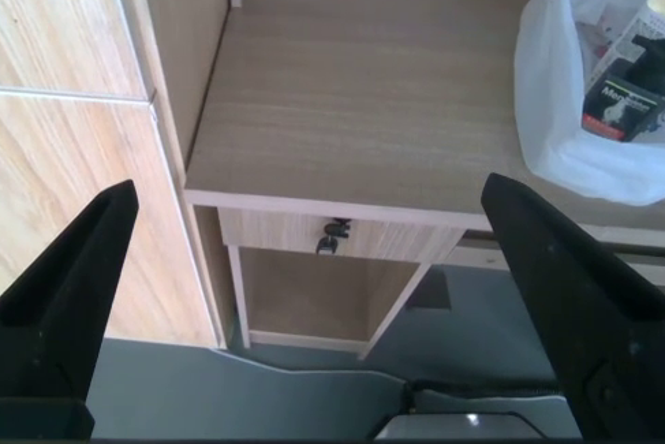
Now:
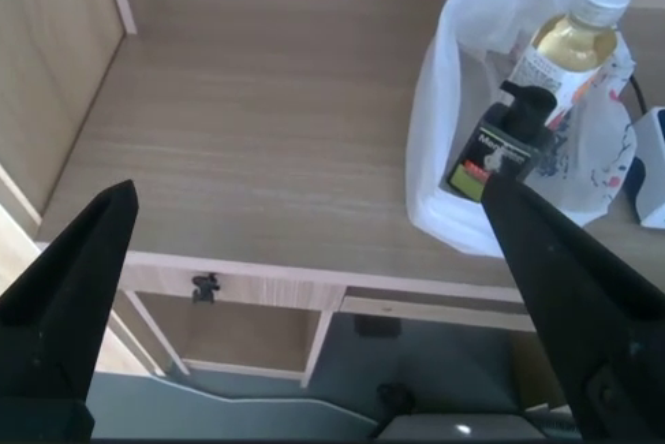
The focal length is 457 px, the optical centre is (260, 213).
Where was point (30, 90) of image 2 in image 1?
[186, 48]
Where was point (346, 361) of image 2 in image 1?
[400, 334]
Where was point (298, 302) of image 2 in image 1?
[408, 253]
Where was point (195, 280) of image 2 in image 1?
[327, 228]
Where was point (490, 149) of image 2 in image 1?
[614, 100]
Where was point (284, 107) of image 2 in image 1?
[392, 72]
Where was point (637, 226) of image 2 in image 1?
out of view
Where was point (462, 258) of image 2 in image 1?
[581, 202]
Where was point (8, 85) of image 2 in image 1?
[178, 40]
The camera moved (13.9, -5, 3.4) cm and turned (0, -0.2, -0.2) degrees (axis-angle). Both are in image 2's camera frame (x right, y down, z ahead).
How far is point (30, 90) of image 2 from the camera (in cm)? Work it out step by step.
In image 1: (186, 48)
Lens distortion: small
Corrected for the turn = (186, 48) rotated by (0, 0.2, 0.2) degrees = (188, 48)
Disparity in x = 188 - 30 = 158 px
Pixels from centre = 188 - 260 = -72 px
Depth = (focal length * move right - pixels from centre * move ahead) / disparity = (457 * 13.9 - (-72) * 3.4) / 158 = (6352.3 - (-244.8)) / 158 = 6597.1 / 158 = 41.8 cm
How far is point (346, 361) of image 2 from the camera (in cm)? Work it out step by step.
In image 1: (400, 334)
Lens distortion: small
Corrected for the turn = (400, 334) rotated by (0, 0.2, 0.2) degrees = (401, 335)
Disparity in x = 401 - 346 = 55 px
Pixels from centre = 401 - 260 = 141 px
Depth = (focal length * move right - pixels from centre * move ahead) / disparity = (457 * 13.9 - 141 * 3.4) / 55 = (6352.3 - 479.4) / 55 = 5872.9 / 55 = 106.8 cm
